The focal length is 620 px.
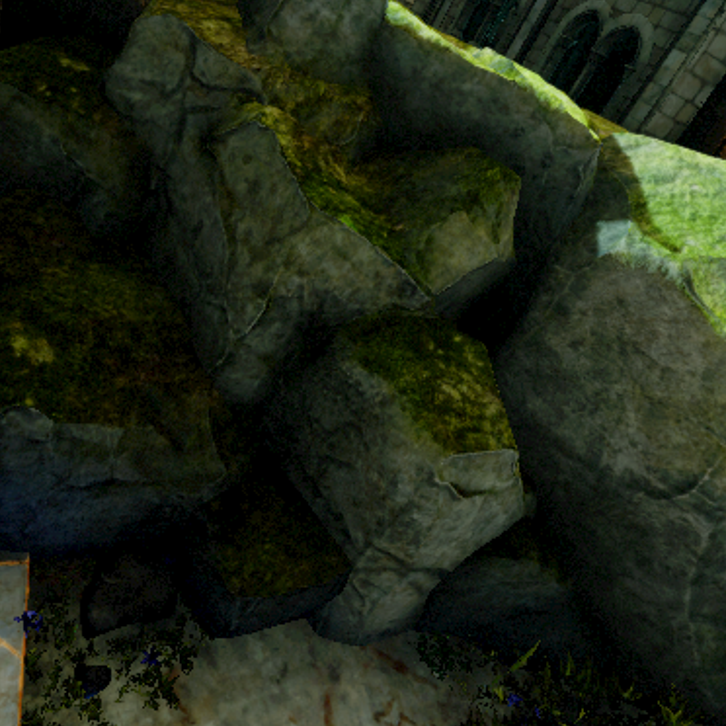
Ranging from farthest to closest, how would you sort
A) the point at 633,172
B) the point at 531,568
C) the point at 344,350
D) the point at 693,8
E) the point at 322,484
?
the point at 693,8
the point at 633,172
the point at 531,568
the point at 322,484
the point at 344,350

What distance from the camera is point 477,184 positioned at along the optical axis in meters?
4.88

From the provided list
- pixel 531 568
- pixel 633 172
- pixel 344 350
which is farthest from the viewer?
pixel 633 172

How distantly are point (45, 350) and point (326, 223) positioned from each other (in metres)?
2.07

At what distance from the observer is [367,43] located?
5.07m

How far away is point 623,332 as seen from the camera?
5.08 meters

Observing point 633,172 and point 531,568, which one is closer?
point 531,568

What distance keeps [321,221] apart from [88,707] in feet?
11.1

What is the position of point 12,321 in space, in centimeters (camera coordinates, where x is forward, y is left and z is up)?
(404, 231, 30)

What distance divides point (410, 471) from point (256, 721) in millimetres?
1981

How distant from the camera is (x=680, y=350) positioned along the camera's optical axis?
4.93 metres

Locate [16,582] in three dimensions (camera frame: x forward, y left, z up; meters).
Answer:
(4.30, 2.27, -1.38)

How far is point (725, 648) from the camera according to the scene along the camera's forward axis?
17.2 feet

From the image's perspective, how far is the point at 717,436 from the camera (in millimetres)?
4724

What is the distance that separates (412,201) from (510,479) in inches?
88.5

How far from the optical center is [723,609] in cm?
514

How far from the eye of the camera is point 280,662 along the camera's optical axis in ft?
16.4

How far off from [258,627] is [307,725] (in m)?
0.71

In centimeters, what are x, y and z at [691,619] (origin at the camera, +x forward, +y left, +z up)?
(507, -241, -182)

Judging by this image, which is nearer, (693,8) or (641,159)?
(641,159)

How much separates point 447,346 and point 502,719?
293 centimetres

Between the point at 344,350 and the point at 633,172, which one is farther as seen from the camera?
the point at 633,172

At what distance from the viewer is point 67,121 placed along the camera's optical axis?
16.5 ft
